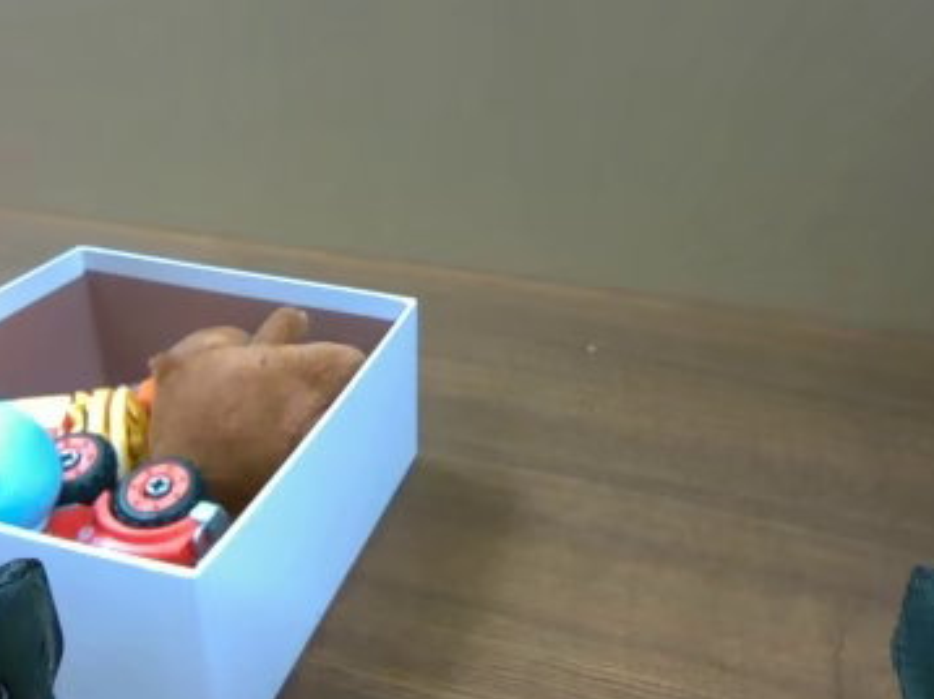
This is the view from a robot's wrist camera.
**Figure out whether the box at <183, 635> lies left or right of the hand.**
Looks like left.

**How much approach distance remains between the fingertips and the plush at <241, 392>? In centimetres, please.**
Roughly 22.9 cm ahead of the tips.

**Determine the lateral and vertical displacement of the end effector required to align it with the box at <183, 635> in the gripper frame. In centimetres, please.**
In the end effector's frame, pointing the fingers straight at the box at <183, 635> calls for a shift of 8.9 cm to the left and 12.2 cm down.

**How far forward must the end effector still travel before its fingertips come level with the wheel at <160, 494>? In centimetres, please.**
Around 17.7 cm forward.

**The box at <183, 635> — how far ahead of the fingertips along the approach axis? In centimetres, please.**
11.0 cm forward.

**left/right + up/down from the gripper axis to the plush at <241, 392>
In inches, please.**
Aligning the claw with the plush at <241, 392> in the gripper's frame takes 4.0 in to the left and 4.4 in down.

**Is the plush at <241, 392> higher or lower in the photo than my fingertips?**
In the photo, the plush at <241, 392> appears higher than the fingertips.

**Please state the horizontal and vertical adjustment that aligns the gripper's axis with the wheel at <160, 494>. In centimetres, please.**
Shift 12.0 cm to the left and 12.3 cm down.

